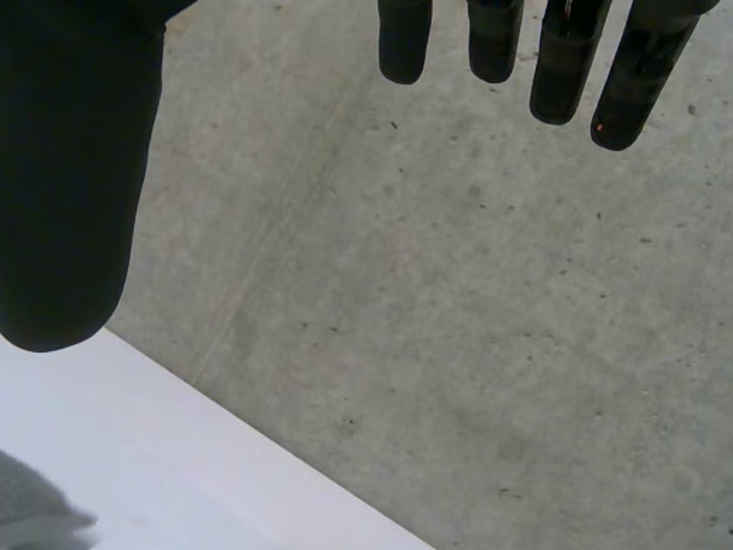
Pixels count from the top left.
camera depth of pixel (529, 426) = 65.3 centimeters
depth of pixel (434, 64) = 66.7 centimeters
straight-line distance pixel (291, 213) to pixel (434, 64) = 25.6 centimeters
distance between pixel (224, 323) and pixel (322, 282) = 14.6 centimeters
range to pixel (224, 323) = 74.2 centimeters
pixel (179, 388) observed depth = 72.7 centimeters
